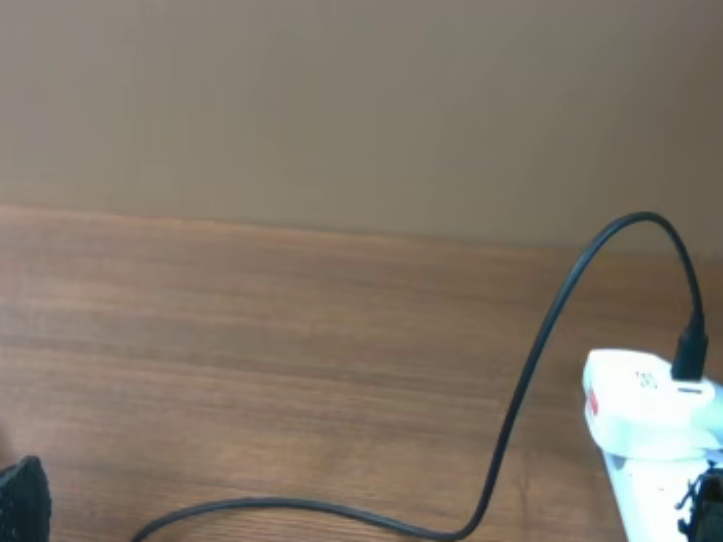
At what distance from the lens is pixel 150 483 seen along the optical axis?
0.345m

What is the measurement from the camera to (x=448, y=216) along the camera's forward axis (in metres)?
0.631

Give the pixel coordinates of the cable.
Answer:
(504, 438)

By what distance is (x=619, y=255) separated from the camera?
2.031ft

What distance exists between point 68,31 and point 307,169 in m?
0.240

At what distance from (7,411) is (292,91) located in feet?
1.130

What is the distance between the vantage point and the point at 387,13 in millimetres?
550

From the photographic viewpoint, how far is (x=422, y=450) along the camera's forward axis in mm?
375

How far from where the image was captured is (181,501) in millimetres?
334

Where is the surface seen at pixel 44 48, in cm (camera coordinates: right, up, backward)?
(-28.2, 19.9, -59.0)

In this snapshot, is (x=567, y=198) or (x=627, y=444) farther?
(x=567, y=198)

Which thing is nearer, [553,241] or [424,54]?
[424,54]

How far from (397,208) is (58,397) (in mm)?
343

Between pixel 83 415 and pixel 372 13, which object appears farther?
pixel 372 13

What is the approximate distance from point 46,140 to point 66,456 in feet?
1.244

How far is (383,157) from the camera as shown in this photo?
0.610m

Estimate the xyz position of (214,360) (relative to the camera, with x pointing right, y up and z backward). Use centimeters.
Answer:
(-9.7, -5.9, -44.3)

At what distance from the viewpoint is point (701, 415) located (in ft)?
1.077
